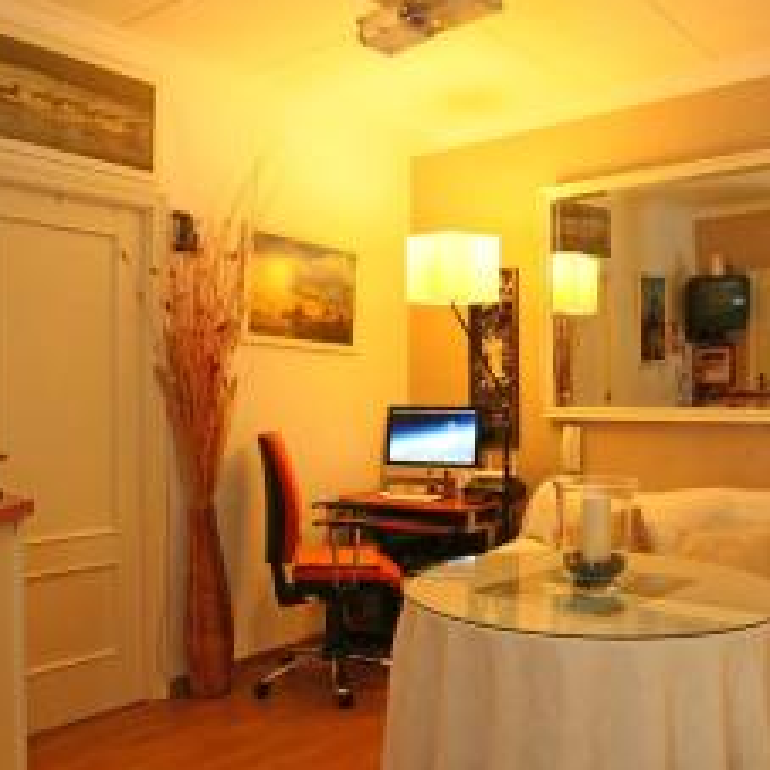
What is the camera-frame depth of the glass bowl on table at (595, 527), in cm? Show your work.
Edge pixels: (595, 476), (595, 591)
Actual size across the line of sight ≈ 28.2 cm
Size in pixels = 591 - 476 = 115 px
Focal length ≈ 860 px
Distance = focal length · actual size / size in pixels = 860 · 28.2 / 115 = 210.9 cm
